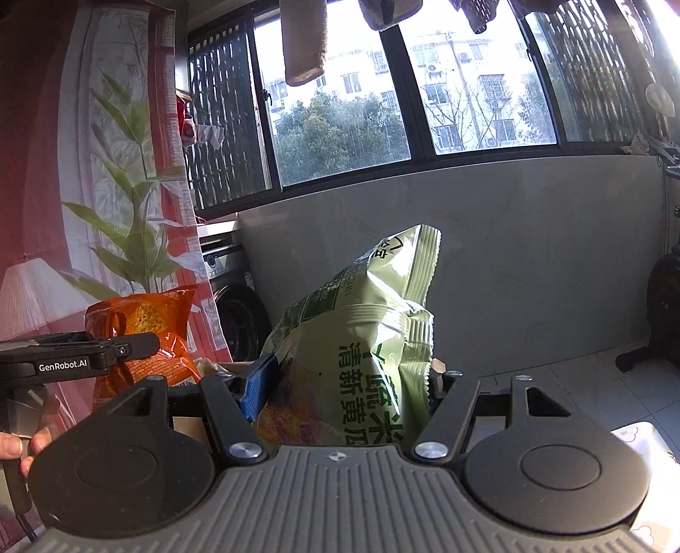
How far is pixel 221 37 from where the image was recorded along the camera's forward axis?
1.443 m

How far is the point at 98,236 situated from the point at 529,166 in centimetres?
150.8

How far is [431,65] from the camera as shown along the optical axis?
1.238 m

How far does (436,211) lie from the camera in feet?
4.157

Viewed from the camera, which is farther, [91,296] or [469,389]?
[91,296]

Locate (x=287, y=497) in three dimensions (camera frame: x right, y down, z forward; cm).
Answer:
(-0.8, 3.6, 4.4)

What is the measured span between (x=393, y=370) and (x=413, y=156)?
145.9 cm

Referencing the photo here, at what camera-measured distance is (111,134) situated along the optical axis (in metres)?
0.531

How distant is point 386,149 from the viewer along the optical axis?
140.2cm

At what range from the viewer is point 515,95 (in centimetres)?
117.8

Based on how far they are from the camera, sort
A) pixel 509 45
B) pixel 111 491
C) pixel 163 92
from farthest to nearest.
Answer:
pixel 509 45
pixel 163 92
pixel 111 491

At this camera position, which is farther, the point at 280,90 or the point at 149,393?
the point at 280,90

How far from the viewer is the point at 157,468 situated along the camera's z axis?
4.5cm

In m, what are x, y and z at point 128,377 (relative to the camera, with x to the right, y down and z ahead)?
(-0.154, 0.070, 0.190)

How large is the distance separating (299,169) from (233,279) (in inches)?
24.94

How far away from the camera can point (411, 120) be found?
1.337 meters

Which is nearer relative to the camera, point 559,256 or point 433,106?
point 559,256

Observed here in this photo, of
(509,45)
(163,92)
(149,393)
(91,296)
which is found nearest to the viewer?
(149,393)

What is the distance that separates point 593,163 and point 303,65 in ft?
4.359

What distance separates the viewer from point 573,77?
105.4 cm

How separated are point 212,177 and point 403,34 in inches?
51.69

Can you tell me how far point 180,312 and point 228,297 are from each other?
1045 mm

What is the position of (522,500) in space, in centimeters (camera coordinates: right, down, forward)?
(3.1, 3.7, 3.8)
